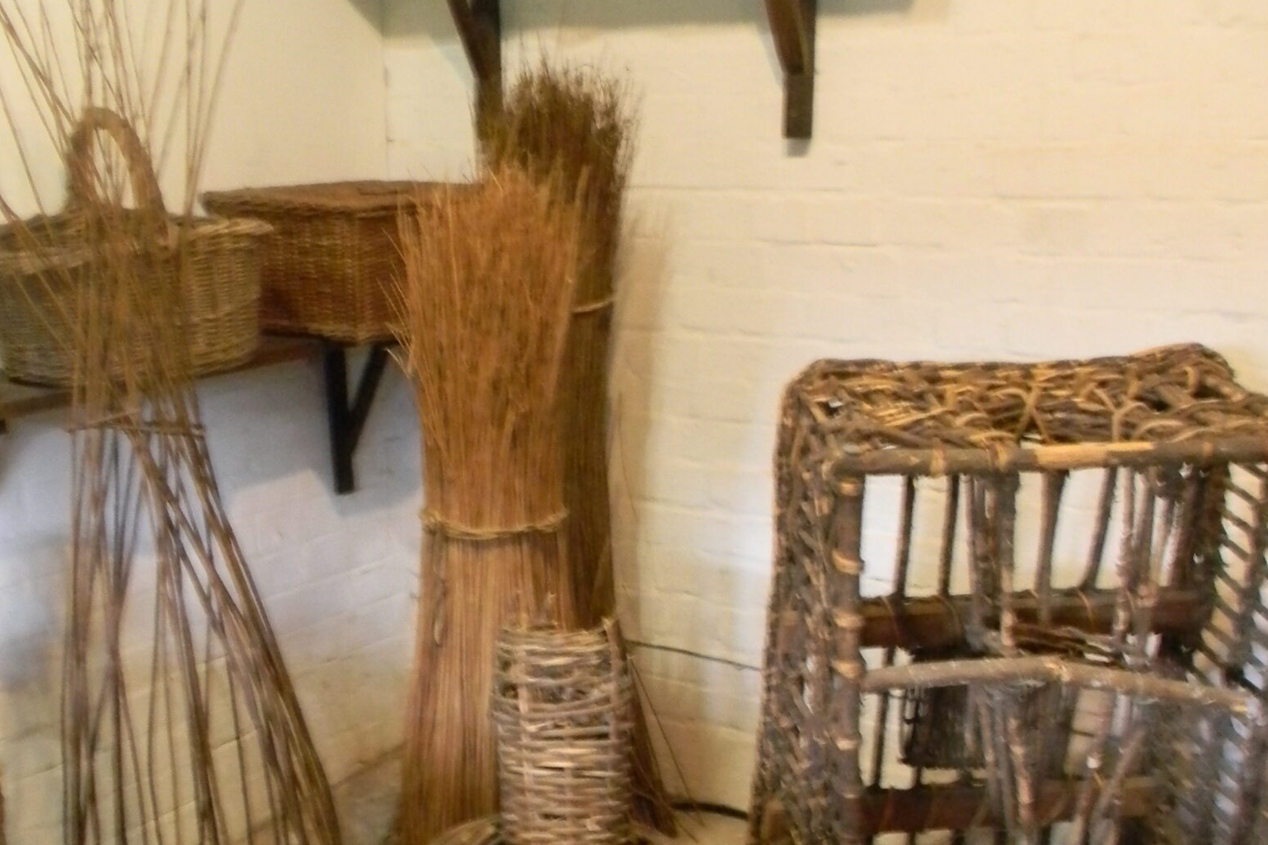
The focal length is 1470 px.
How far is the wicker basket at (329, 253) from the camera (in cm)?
225.8
